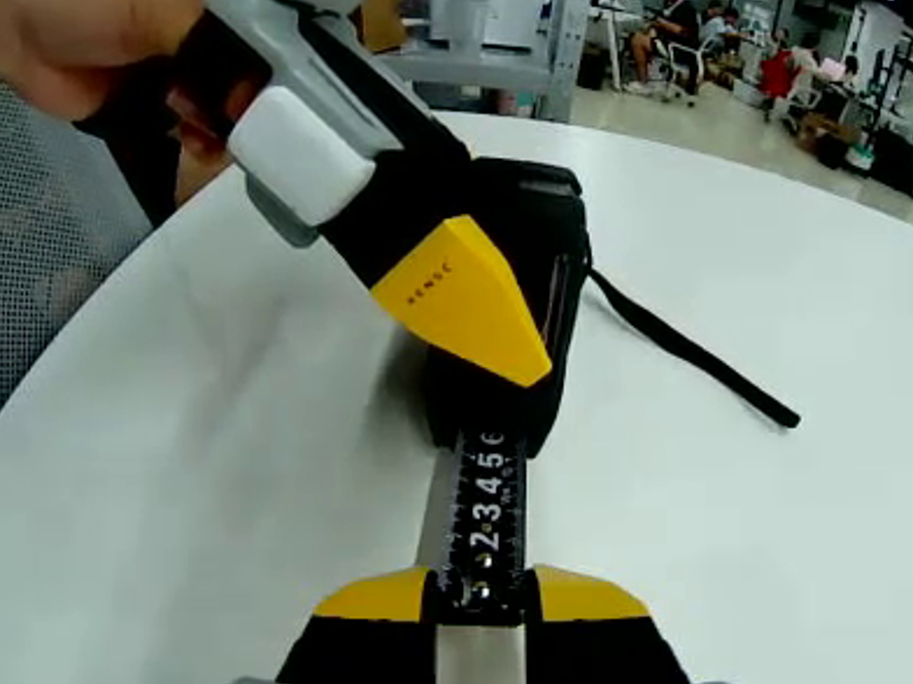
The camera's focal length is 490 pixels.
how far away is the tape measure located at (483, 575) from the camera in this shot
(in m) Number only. 0.114
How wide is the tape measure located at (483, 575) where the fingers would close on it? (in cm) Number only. 2.0
